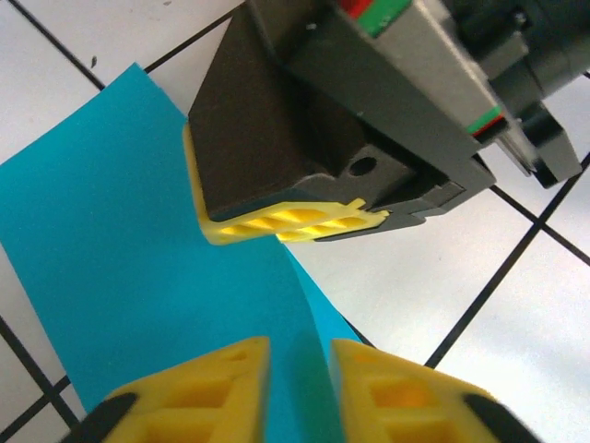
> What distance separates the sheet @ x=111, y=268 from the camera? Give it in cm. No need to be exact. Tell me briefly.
Along the camera's viewing axis, the sheet @ x=111, y=268 is 16 cm out.
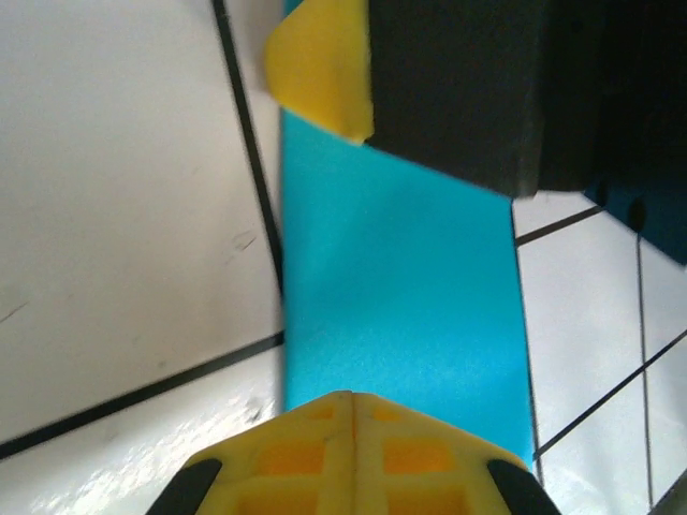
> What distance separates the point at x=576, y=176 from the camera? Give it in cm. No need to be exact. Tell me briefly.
Along the camera's viewing axis, the point at x=576, y=176 is 9 cm out.
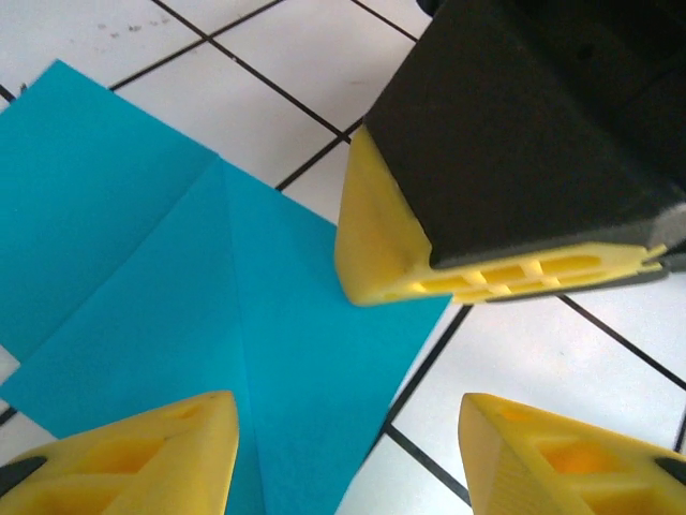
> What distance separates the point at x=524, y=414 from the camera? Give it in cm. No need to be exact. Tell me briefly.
Along the camera's viewing axis, the point at x=524, y=414 is 8 cm out.
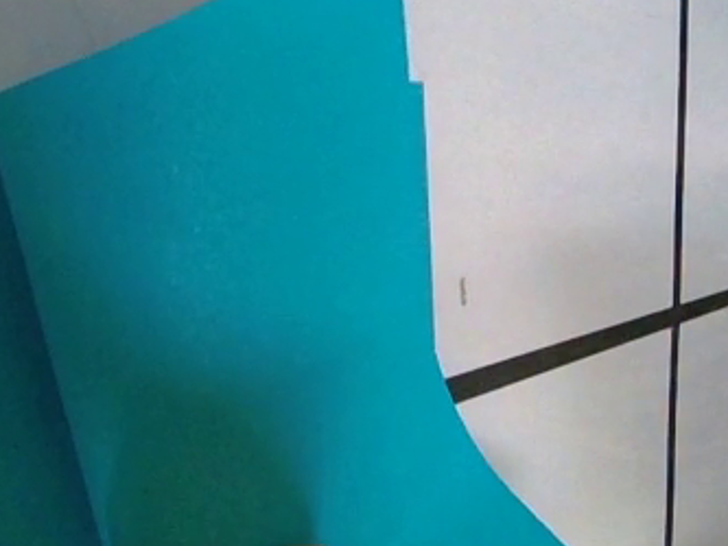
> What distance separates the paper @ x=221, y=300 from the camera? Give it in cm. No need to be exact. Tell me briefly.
Along the camera's viewing axis, the paper @ x=221, y=300 is 8 cm out.
